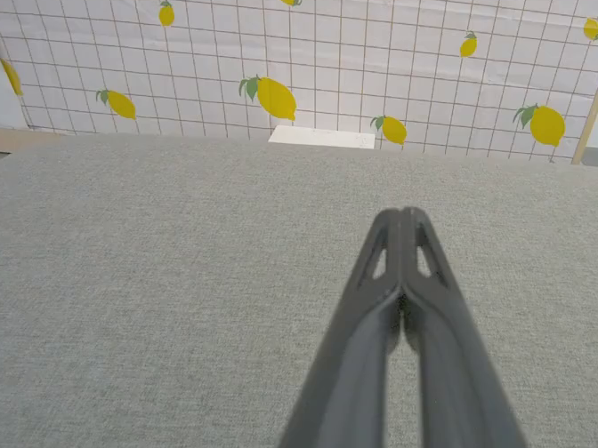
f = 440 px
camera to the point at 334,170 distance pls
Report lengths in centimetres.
approximately 39.9 centimetres

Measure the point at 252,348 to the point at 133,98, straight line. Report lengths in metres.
approximately 0.909 metres

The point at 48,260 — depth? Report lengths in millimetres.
approximately 316 millimetres

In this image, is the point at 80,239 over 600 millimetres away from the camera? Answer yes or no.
no

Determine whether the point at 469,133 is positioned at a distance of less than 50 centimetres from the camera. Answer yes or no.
no

